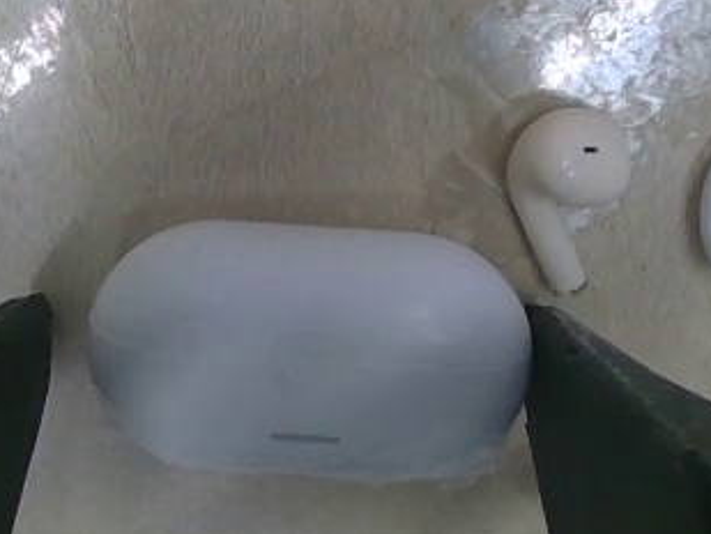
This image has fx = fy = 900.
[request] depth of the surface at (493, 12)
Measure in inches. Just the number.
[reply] 5.3
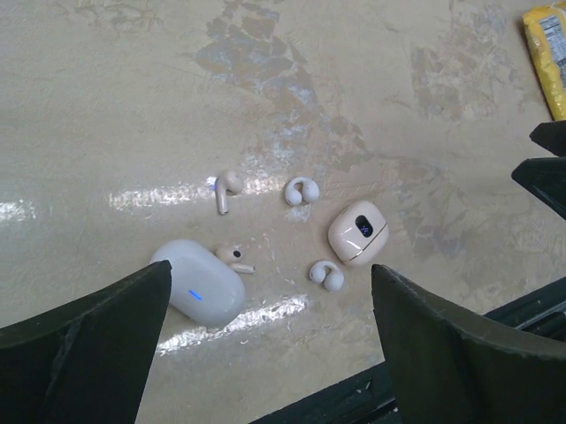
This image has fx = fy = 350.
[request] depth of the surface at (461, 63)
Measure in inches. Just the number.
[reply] 15.7
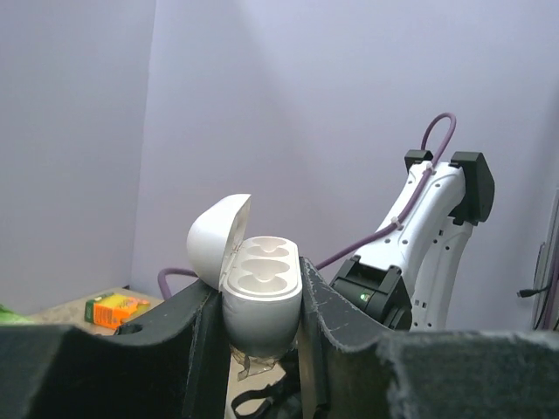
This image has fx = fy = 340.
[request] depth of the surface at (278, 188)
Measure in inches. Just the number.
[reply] 33.8
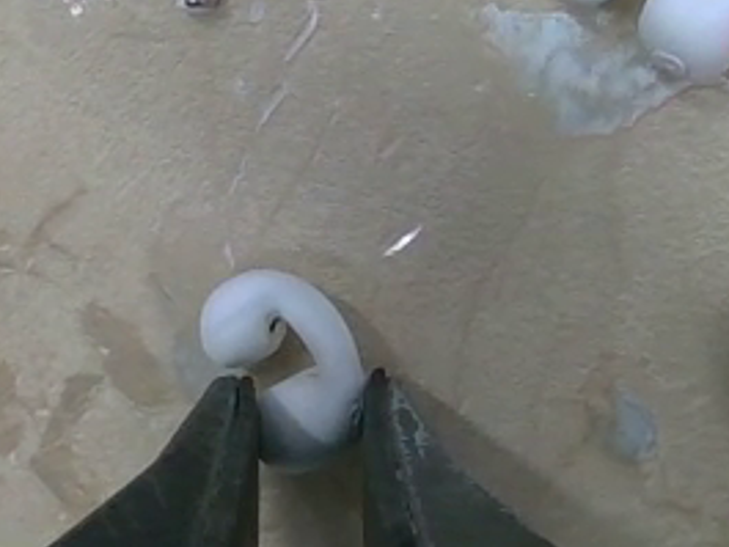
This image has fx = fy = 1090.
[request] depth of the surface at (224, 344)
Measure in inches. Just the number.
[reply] 6.0
